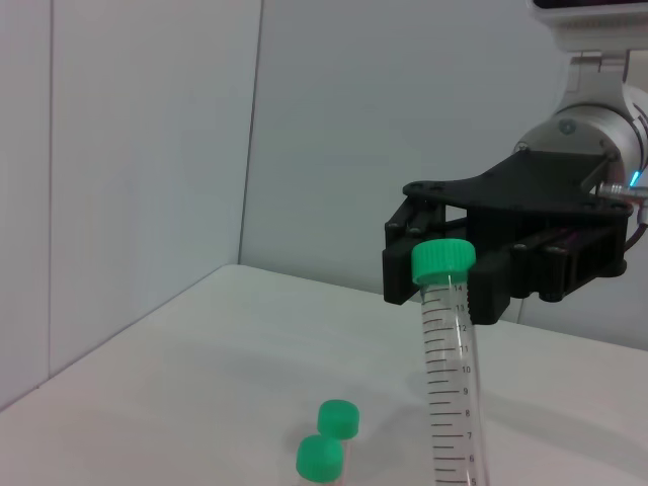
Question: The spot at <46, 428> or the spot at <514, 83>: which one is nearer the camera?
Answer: The spot at <46, 428>

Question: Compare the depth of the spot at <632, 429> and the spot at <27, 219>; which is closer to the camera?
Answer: The spot at <27, 219>

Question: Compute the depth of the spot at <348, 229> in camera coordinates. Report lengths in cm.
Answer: Approximately 82.5 cm

